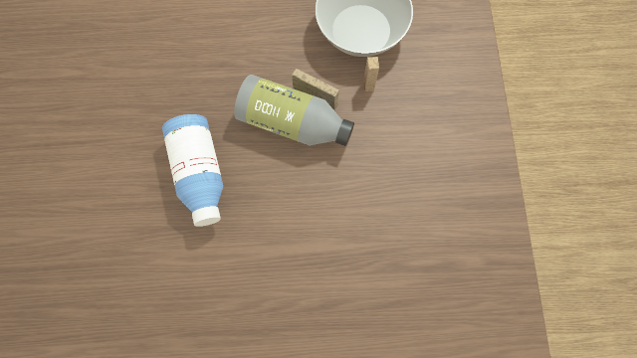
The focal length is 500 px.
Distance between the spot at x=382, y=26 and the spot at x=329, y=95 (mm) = 143
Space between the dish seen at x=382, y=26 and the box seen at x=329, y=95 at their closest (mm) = 49
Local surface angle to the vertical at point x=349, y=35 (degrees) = 90
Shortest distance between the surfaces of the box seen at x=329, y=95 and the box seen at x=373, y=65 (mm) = 39
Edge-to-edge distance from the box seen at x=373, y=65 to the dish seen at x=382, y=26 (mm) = 12
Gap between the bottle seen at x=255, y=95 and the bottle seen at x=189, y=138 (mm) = 33
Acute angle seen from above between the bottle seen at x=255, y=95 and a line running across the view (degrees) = 21
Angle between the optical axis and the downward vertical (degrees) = 17
